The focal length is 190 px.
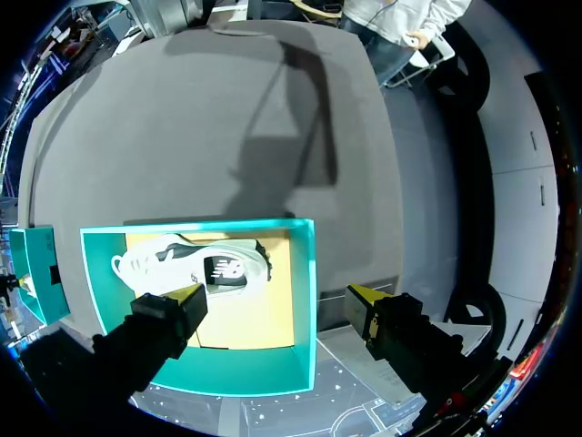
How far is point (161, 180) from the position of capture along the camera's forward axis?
13.00 inches

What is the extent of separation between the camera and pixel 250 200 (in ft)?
1.172

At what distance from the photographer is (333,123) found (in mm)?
383

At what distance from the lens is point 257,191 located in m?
0.359

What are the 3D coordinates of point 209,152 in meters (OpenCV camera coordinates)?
(-0.148, -0.129, 0.345)

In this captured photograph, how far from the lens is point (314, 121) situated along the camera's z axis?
37.6cm

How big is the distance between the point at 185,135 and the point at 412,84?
2.186m

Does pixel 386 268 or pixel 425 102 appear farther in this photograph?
pixel 425 102

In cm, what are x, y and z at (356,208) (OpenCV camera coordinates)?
(15.3, -1.9, 39.0)

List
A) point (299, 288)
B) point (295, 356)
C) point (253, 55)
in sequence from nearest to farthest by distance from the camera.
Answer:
point (299, 288) → point (295, 356) → point (253, 55)

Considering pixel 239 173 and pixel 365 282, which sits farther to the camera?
pixel 365 282

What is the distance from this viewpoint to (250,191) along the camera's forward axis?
35.7cm

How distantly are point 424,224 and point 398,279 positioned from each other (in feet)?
4.058

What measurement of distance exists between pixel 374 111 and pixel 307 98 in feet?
0.589

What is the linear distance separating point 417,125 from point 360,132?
5.013ft

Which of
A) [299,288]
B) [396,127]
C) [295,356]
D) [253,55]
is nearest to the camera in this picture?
[299,288]

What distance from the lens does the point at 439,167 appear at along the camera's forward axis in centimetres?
133.1

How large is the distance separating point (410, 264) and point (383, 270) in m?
1.190

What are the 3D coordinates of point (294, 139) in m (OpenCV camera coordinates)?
(0.019, -0.159, 0.370)

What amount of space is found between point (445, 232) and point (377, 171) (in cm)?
161.5

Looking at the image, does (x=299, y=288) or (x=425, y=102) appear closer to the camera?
(x=299, y=288)

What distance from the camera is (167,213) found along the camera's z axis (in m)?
0.333

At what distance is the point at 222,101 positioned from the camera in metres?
0.346
